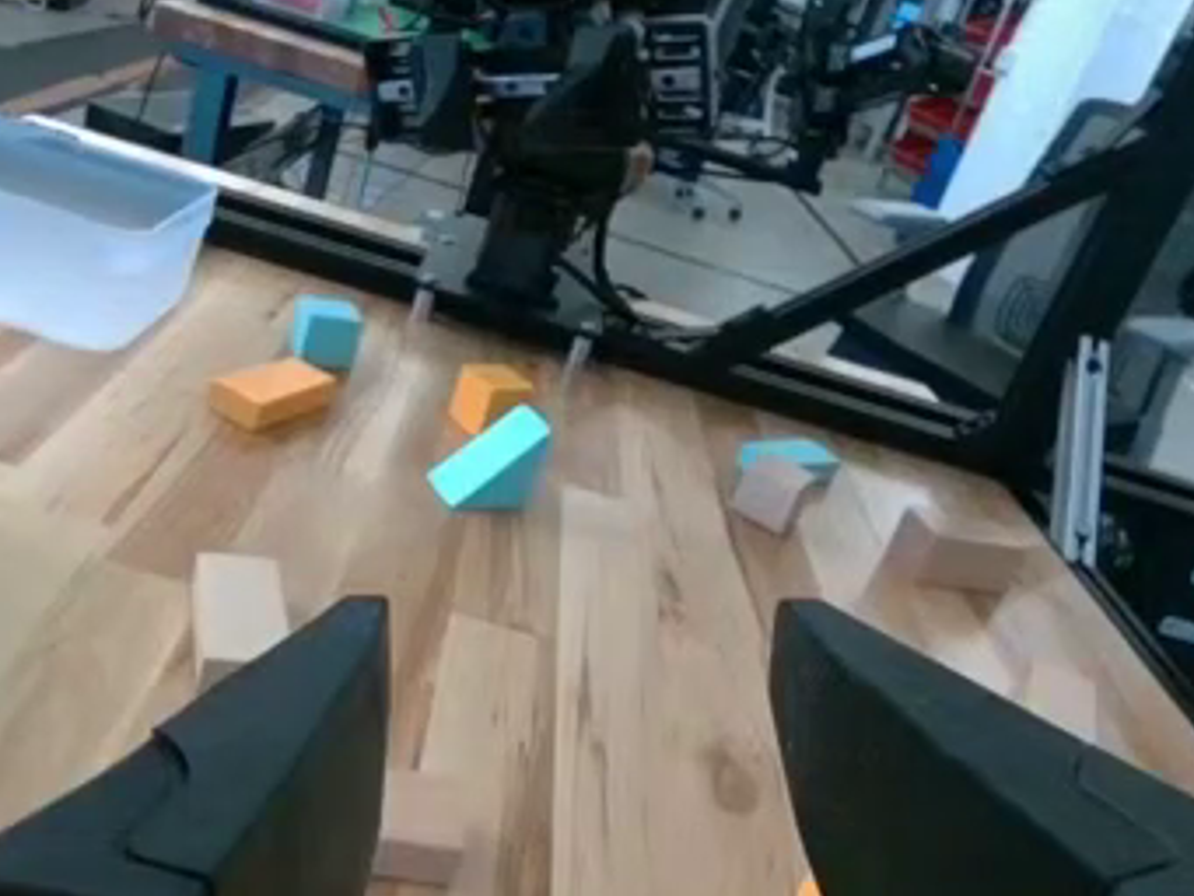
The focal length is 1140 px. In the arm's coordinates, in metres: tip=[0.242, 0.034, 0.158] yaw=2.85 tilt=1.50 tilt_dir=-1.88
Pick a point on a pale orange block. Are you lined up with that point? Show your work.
Pale orange block: at (425, 803)
Where the gripper would land if lowered straight down: below the image
Gap right in the image ≈ 0.013 m
Gap up in the image ≈ 0.165 m
Image right, in the arm's axes = (cos(yaw), sin(yaw)) = (cos(2.85), sin(2.85)) = (-0.958, 0.287)
Image up, in the arm's axes = (-sin(yaw), cos(yaw)) = (-0.287, -0.958)
Move = gap right * image right + gap up * image up = 0.013 * (-0.958, 0.287) + 0.165 * (-0.287, -0.958) = (-0.060, -0.154) m
New position = tip + move = (0.242, 0.034) + (-0.060, -0.154) = (0.182, -0.120) m
Distance to move = sqrt((-0.060)^2 + (-0.154)^2) = 0.165 m
Lined up (within 0.02 m)? 0.165 >= 0.02, so no
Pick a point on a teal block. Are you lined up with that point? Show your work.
Teal block: at (484, 477)
Where the gripper would land if lowered straight down: below the image
Gap right in the image ≈ 0.025 m
Gap up in the image ≈ 0.374 m
Image right, in the arm's axes = (cos(yaw), sin(yaw)) = (cos(2.85), sin(2.85)) = (-0.958, 0.287)
Image up, in the arm's axes = (-sin(yaw), cos(yaw)) = (-0.287, -0.958)
Move = gap right * image right + gap up * image up = 0.025 * (-0.958, 0.287) + 0.374 * (-0.287, -0.958) = (-0.131, -0.351) m
New position = tip + move = (0.242, 0.034) + (-0.131, -0.351) = (0.111, -0.317) m
Distance to move = sqrt((-0.131)^2 + (-0.351)^2) = 0.375 m
Lined up (within 0.02 m)? 0.375 >= 0.02, so no
